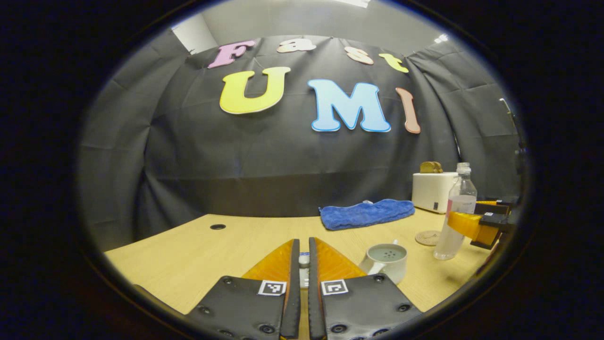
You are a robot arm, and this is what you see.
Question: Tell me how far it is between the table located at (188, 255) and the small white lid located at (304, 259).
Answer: 33.7 centimetres

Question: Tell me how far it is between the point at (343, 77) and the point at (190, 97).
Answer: 86.4 centimetres

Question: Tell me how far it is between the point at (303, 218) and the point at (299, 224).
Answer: 7.3 centimetres

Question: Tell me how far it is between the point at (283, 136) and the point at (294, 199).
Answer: 30.5 centimetres

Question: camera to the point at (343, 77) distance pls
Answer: 64.0 centimetres

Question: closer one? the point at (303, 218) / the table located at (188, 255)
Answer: the table located at (188, 255)

